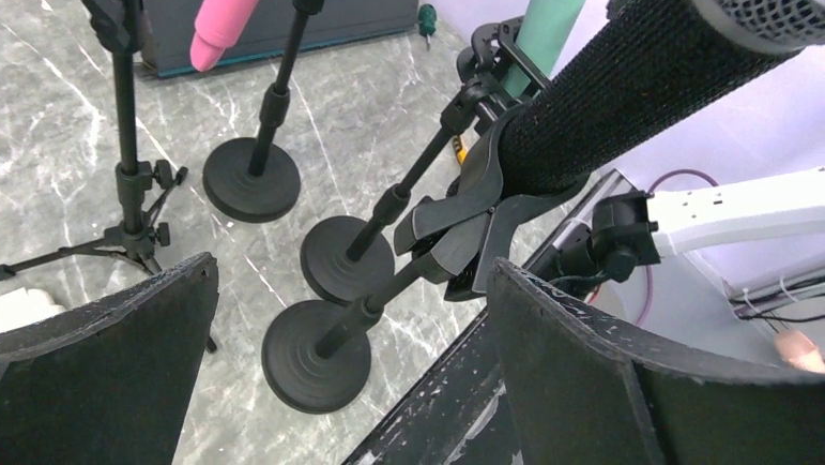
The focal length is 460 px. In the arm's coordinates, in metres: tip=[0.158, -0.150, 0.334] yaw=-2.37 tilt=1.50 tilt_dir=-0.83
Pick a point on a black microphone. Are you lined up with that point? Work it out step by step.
Black microphone: pixel (722, 15)
Where the gripper would land if lowered straight down: (225, 430)
Gap right in the picture ≈ 0.057 m
Gap up in the picture ≈ 0.028 m
Picture right, in the arm's axes = (cos(yaw), sin(yaw)) = (cos(-2.37), sin(-2.37)) = (-0.717, -0.697)
Picture up, in the arm's axes = (-sin(yaw), cos(yaw)) = (0.697, -0.717)
Move = gap right * picture right + gap up * picture up = 0.057 * (-0.717, -0.697) + 0.028 * (0.697, -0.717) = (-0.021, -0.060) m
New position = tip + move = (0.158, -0.150) + (-0.021, -0.060) = (0.137, -0.210) m
Length of the move = sqrt((-0.021)^2 + (-0.060)^2) = 0.064 m
Lined up (within 0.02 m)? 0.064 >= 0.02, so no
